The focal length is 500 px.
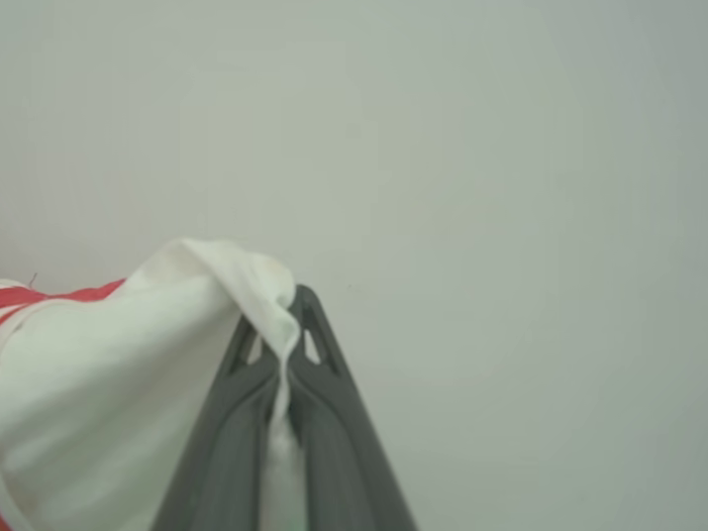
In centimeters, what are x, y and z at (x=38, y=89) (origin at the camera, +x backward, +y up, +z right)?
(-29.4, 11.6, -20.5)

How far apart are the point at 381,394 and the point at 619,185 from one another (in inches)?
7.63

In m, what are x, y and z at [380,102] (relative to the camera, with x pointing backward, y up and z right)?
(-0.296, 0.096, 0.015)

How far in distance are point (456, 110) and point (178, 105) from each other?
0.548 feet

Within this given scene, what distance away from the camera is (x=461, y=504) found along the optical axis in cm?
37.0

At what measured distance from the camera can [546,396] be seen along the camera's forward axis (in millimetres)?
356

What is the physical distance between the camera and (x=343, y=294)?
328 mm

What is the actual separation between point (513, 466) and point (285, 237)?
23.1 centimetres

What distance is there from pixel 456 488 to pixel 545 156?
236 mm

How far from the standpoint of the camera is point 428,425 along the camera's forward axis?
35.5cm

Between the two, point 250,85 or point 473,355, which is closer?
point 250,85

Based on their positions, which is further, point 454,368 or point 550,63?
point 454,368

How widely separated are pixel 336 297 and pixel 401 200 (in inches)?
2.97

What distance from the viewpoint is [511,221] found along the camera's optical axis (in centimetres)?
31.3

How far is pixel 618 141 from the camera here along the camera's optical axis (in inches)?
11.98

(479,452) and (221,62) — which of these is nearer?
(221,62)

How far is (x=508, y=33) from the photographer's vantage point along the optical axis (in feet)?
0.959

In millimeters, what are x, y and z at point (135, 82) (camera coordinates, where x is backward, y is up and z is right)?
(-290, 115, -135)

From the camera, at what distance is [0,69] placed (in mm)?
292

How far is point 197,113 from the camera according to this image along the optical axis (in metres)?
0.293

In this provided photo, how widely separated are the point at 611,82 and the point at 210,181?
24.0 centimetres
